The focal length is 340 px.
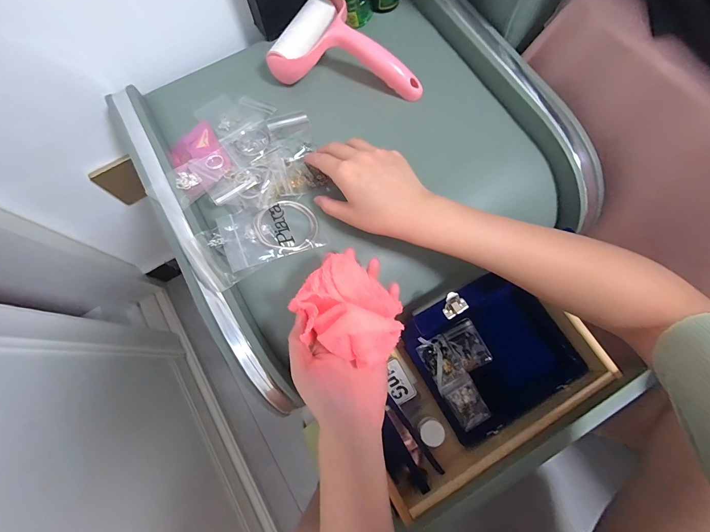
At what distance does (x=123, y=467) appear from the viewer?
1.550 ft

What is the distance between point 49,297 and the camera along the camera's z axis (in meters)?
0.619

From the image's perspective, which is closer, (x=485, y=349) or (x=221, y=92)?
(x=221, y=92)

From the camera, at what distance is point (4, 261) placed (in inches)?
20.14

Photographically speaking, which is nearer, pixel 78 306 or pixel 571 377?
pixel 571 377

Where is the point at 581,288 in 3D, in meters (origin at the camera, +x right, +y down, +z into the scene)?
(0.185, 0.018, 0.271)

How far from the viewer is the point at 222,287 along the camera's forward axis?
1.056ft

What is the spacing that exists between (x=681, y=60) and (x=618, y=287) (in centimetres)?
23.0

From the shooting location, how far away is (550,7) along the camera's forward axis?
1.238 feet

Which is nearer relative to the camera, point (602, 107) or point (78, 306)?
point (602, 107)

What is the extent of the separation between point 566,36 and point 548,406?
457 mm

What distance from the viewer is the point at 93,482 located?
16.66 inches

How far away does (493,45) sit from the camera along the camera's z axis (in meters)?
0.397

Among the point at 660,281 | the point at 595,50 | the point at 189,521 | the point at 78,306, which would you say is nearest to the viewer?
the point at 660,281

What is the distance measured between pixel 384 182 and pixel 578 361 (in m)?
0.390

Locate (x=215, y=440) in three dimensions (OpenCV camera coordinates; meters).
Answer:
(-0.284, 0.354, 0.690)

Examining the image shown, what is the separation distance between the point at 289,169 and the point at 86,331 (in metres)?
0.413

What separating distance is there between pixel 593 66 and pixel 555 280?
0.263 meters

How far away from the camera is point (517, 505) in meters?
0.674

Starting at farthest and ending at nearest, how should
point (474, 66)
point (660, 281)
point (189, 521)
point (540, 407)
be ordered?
point (189, 521) → point (540, 407) → point (474, 66) → point (660, 281)

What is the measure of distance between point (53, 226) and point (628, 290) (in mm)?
772

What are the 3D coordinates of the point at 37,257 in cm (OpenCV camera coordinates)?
(-50.5, -1.5, 54.0)

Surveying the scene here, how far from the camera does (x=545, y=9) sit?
0.377m
